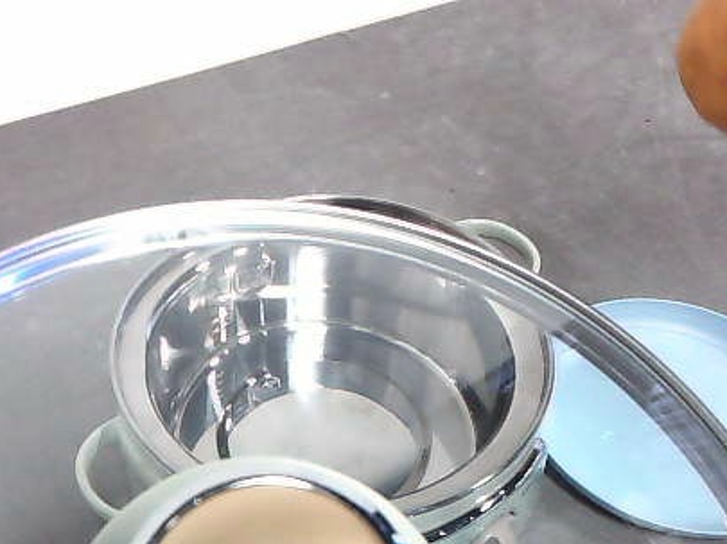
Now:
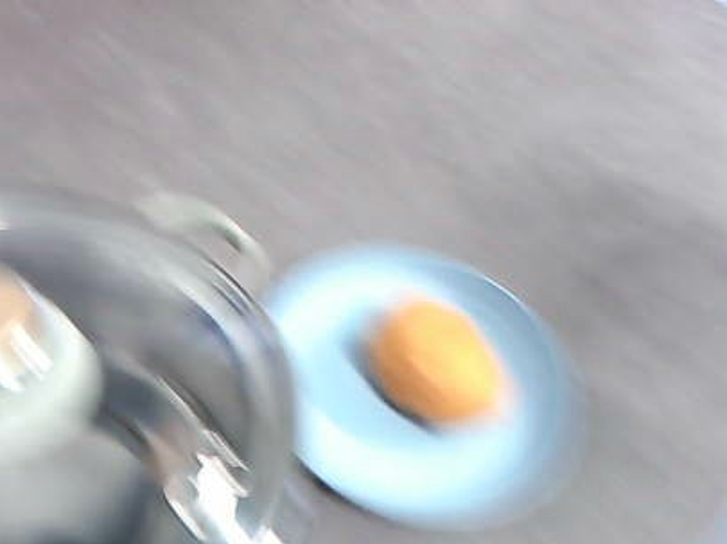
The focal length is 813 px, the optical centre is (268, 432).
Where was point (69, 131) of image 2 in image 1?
[402, 190]
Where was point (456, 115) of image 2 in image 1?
out of view
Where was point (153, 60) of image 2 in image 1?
[482, 142]
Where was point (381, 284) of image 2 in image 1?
[659, 333]
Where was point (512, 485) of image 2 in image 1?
out of view
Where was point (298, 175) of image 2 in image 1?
[596, 239]
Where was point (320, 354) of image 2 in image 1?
[588, 381]
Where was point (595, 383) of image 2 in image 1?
out of view
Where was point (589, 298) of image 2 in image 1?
out of view
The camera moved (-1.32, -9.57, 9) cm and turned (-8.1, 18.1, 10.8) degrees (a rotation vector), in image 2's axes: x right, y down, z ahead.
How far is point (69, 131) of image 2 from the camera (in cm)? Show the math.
Same point in image 1: (402, 190)
Lens distortion: small
With the camera's turn undone = (402, 190) rotated by (8.1, -18.1, -10.8) degrees = (82, 58)
Shift in y = 58 - 131 = -73 px
Pixels from centre = 58 - 432 = -374 px
Depth = (focal length * move down - pixels from centre * move ahead) / shift = (813 * (-9.57) - (-374) * 9) / (-73) = (-7780.41 - (-3366)) / (-73) = -4414.41 / (-73) = 60.5 cm
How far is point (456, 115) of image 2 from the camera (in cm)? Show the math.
Same point in image 1: out of view, so can't triangulate
Depth: about 66.4 cm
